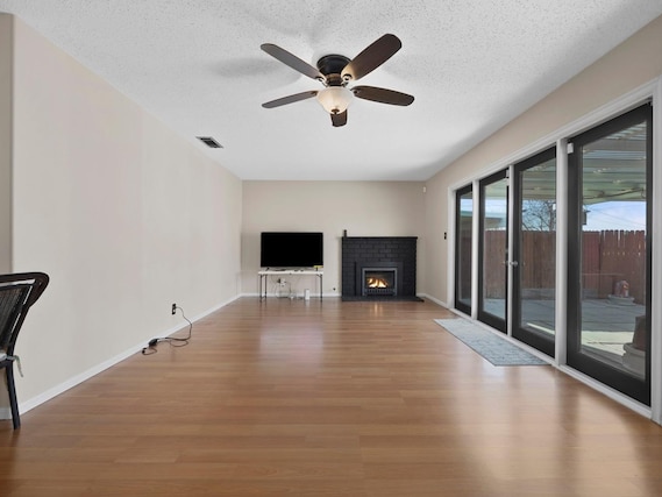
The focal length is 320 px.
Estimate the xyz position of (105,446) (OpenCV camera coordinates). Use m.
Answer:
(-1.19, 1.04, 1.71)

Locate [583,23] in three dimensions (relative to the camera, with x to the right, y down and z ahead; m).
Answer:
(1.59, -1.41, 1.93)

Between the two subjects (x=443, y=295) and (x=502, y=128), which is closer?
(x=502, y=128)

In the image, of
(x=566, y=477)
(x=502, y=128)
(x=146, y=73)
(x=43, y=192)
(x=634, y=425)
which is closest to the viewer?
(x=566, y=477)

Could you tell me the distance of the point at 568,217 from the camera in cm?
268

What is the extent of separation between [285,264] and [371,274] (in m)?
1.85

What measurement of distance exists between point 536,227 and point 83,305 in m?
4.13

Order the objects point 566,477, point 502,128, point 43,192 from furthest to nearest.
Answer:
point 502,128 > point 43,192 > point 566,477

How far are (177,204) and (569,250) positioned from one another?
166 inches

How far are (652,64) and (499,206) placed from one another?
2.15 metres

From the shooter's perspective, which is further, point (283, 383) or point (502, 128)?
point (502, 128)

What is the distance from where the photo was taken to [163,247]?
146 inches

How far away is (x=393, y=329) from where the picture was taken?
158 inches

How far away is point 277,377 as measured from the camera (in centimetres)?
257

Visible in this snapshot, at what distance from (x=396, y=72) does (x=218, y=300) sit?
4.47 meters

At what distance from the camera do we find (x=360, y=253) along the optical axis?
6782 mm

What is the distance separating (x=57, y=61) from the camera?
2329 mm

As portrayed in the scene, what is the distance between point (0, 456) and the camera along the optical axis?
1.63m

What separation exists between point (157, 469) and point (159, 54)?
2.66 metres

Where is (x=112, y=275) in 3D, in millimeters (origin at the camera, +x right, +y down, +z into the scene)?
(-1916, 235, 2854)

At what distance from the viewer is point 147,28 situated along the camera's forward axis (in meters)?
2.12

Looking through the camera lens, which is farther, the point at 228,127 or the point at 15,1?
the point at 228,127

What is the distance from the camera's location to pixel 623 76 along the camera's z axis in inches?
81.8
